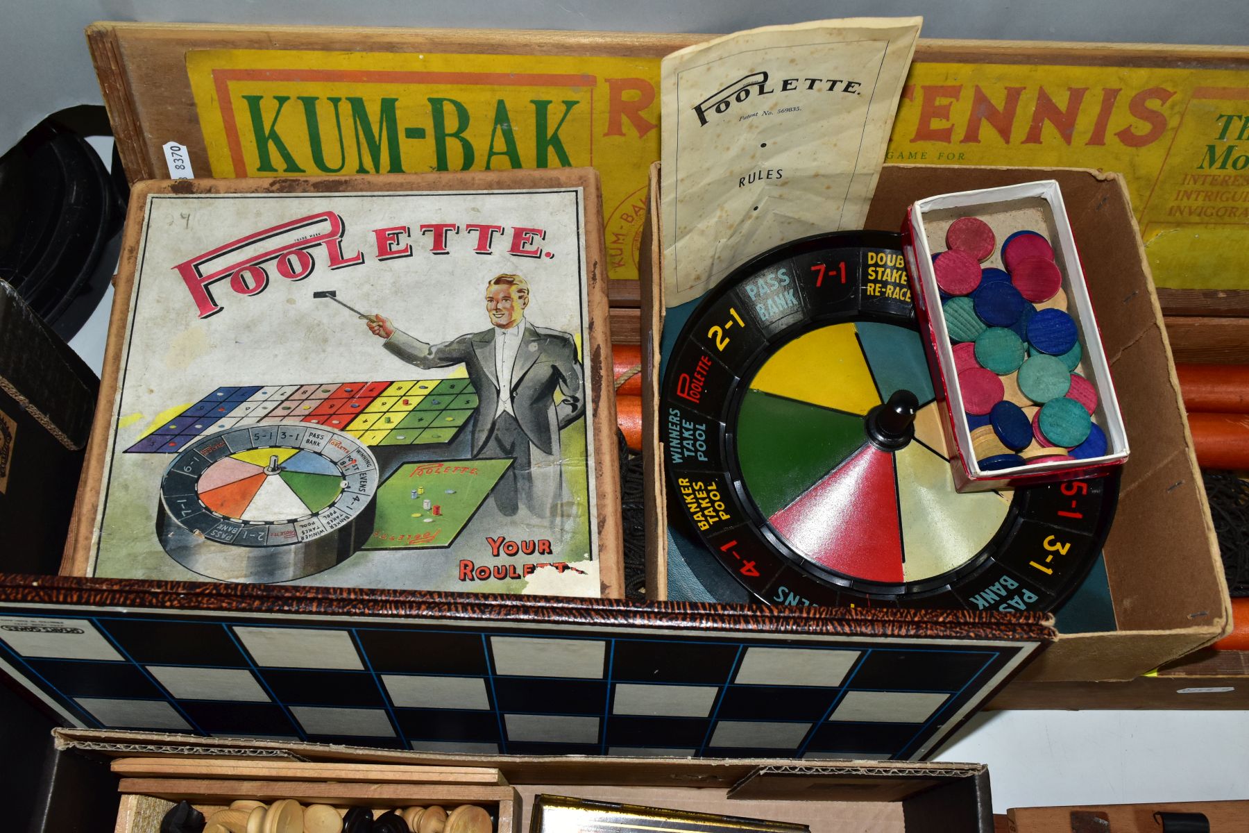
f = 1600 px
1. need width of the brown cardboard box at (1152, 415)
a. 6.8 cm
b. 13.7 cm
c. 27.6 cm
c
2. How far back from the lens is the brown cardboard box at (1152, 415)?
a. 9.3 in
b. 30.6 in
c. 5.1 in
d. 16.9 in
b
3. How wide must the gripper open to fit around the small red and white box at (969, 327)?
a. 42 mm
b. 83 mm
b
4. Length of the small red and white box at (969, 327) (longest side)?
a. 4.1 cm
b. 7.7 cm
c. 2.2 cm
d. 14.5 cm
d
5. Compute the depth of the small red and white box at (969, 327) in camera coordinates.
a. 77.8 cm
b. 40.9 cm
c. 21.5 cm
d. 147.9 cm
a
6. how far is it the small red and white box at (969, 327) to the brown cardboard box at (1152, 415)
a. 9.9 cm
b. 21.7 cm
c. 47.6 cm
a
